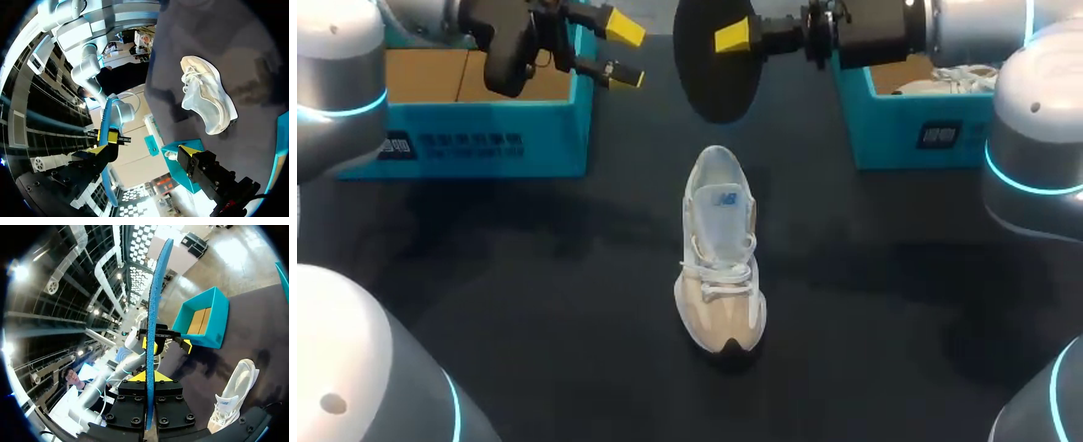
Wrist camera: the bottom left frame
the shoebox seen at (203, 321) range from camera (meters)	0.58
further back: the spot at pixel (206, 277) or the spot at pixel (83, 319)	spot at pixel (83, 319)
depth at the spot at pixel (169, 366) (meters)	0.75
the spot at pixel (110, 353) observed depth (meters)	5.97
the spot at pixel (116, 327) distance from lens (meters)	8.15
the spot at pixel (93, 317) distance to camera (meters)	6.36
